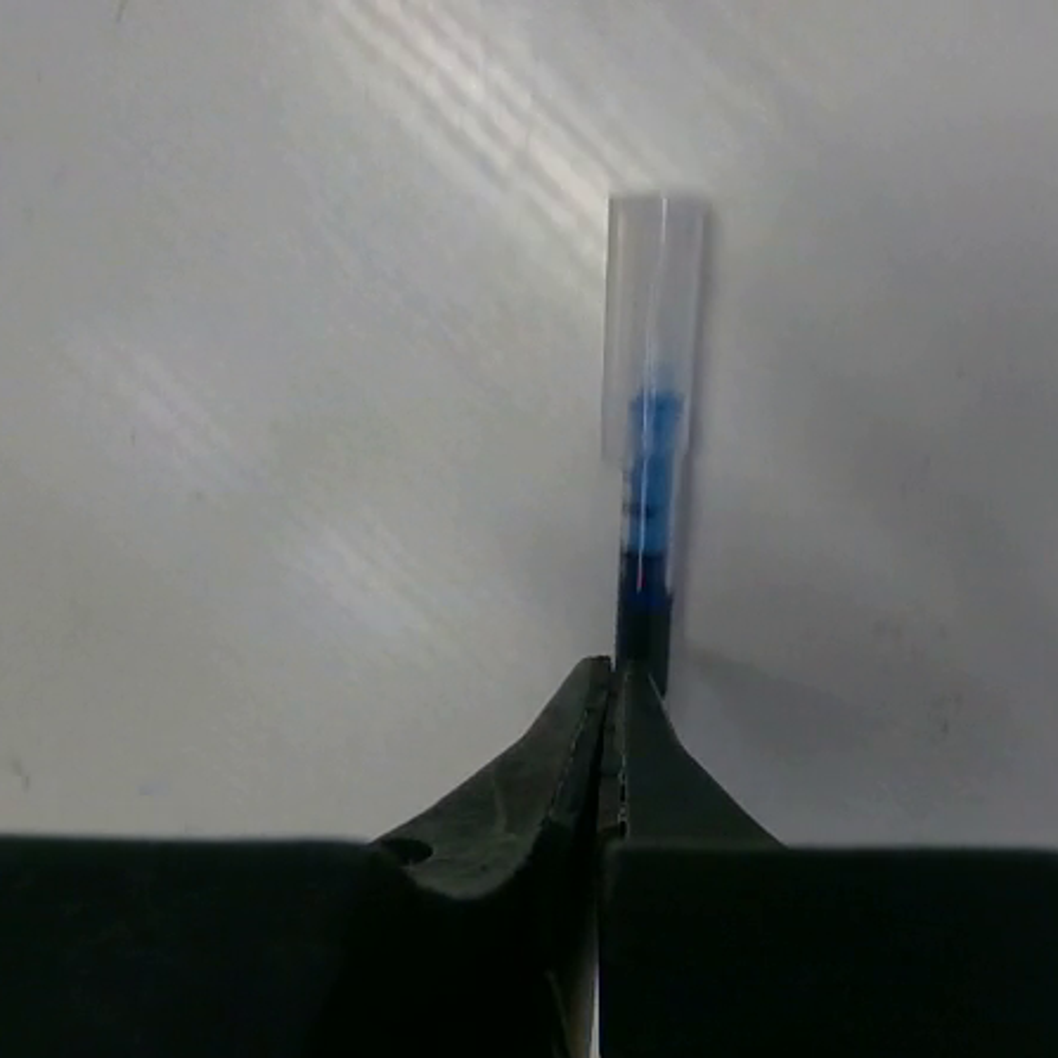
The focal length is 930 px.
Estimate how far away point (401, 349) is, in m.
0.155
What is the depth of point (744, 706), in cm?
16.7
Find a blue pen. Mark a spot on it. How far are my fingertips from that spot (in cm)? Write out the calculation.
Where the fingertips would meet: at (611, 680), depth ≈ 14.9 cm
Blue pen: at (656, 235), depth ≈ 14.6 cm
Forward = object depth - fingertip depth = 14.6 - 14.9 = -0.3 cm
Right of the fingertips ≈ 0.7 cm
Down from the fingertips ≈ -7.0 cm
Distance = √(forward² + right² + down²) = √((-0.3)² + 0.7² + (-7.0)²) = 7.0 cm
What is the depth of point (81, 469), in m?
0.165
